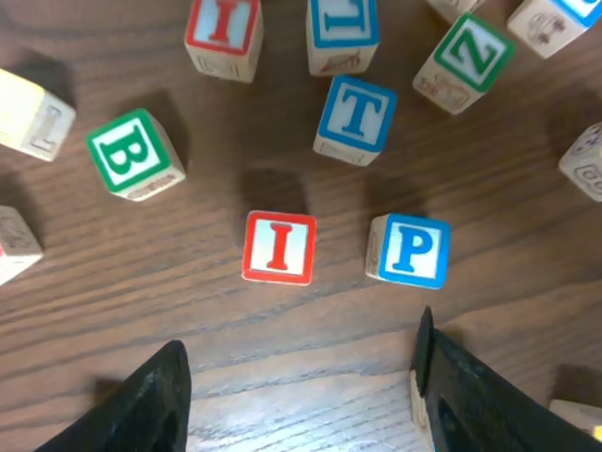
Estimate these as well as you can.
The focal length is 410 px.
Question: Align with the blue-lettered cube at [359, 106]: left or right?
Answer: right

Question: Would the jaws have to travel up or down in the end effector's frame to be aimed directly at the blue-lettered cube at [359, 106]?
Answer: up

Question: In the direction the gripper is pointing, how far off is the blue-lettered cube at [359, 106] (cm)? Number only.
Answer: 11.5

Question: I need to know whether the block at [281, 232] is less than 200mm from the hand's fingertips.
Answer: yes

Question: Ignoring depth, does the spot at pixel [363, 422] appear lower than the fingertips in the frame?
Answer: yes

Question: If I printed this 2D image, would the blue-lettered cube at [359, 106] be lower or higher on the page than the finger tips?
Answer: higher

